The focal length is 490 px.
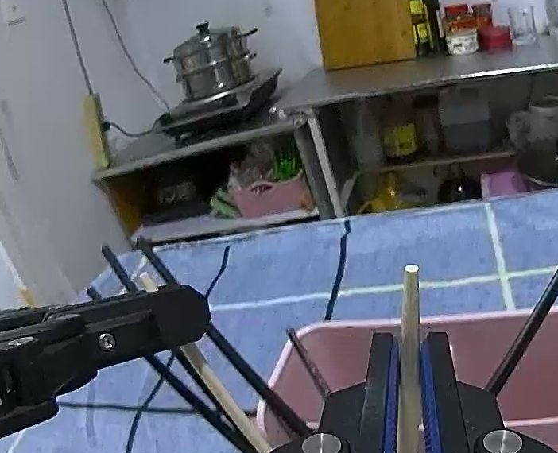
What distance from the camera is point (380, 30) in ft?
4.732

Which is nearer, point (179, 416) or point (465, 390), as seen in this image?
point (465, 390)

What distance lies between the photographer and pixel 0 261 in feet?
5.683

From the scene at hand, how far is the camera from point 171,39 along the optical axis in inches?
68.45

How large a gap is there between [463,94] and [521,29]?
276mm

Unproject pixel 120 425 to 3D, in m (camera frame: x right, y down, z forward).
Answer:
(-0.158, 0.181, 0.418)

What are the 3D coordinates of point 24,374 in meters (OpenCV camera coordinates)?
(-0.055, 0.030, 0.090)

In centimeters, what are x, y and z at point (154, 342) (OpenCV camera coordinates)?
(-3.9, 3.5, 14.5)

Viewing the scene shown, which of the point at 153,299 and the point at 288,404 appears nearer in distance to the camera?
the point at 153,299

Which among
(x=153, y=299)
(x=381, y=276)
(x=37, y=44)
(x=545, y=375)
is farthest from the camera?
(x=37, y=44)

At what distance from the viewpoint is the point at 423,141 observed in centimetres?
152.2

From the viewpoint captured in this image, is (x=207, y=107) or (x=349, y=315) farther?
(x=207, y=107)

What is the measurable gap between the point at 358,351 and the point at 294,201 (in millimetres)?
1146

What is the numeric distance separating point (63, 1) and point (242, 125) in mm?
786

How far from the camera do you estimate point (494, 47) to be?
50.97 inches

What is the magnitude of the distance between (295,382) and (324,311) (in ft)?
0.814

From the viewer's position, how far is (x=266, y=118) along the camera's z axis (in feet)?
4.389

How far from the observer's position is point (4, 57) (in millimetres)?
1190

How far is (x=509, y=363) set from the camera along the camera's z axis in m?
0.153

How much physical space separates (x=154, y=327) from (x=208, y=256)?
1.682 feet

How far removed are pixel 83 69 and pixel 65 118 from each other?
0.619 feet

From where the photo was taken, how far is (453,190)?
1.576 m

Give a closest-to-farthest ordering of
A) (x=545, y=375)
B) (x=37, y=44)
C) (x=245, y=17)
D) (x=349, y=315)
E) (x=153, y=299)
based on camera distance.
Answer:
(x=153, y=299)
(x=545, y=375)
(x=349, y=315)
(x=37, y=44)
(x=245, y=17)
